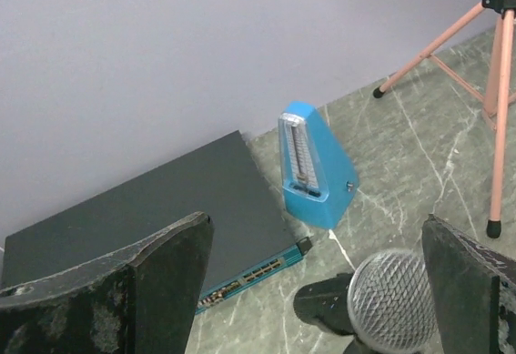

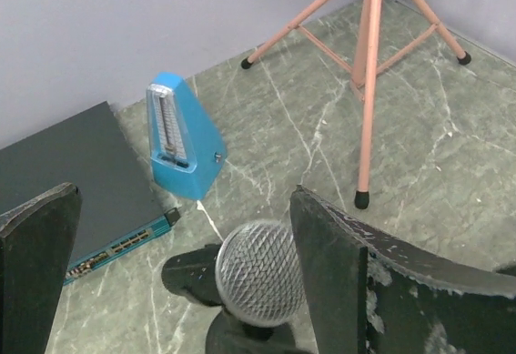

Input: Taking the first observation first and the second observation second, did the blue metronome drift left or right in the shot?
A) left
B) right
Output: A) left
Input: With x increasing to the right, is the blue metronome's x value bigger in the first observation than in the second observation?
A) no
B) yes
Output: B) yes
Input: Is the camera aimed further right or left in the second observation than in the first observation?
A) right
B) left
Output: A) right
